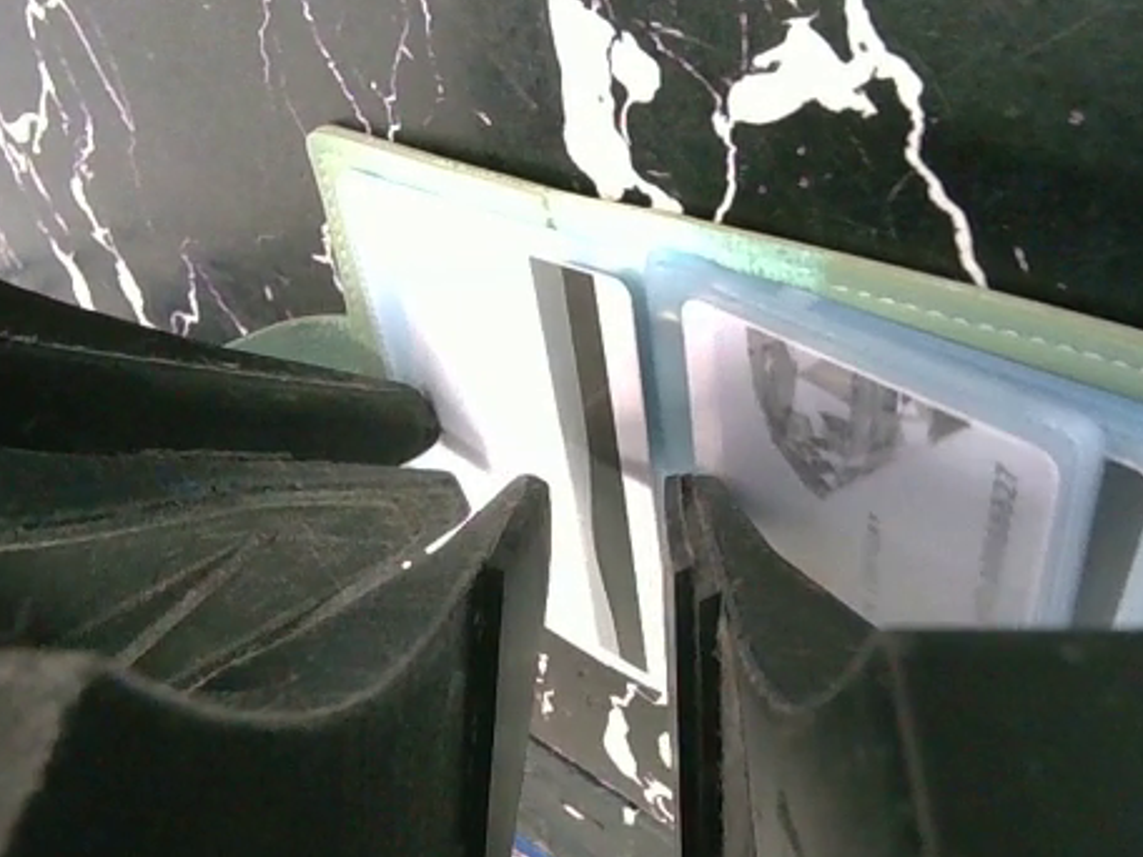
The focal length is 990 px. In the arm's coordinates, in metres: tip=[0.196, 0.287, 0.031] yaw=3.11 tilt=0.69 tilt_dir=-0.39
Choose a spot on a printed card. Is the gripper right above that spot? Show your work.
Printed card: at (883, 459)
Where the gripper would land: (642, 458)
Error right in the picture ≈ 0.039 m
Error up in the picture ≈ 0.022 m
Picture right, in the arm's axes = (cos(yaw), sin(yaw)) = (cos(3.11), sin(3.11)) = (-1.000, 0.032)
Picture up, in the arm's axes = (-sin(yaw), cos(yaw)) = (-0.032, -1.000)
Move = error right * picture right + error up * picture up = 0.039 * (-1.000, 0.032) + 0.022 * (-0.032, -1.000) = (-0.040, -0.021) m
Goal = tip + move = (0.196, 0.287) + (-0.040, -0.021) = (0.156, 0.266) m
Length of the move = sqrt((-0.040)^2 + (-0.021)^2) = 0.045 m
Lined up (within 0.02 m)? 0.045 >= 0.02, so no
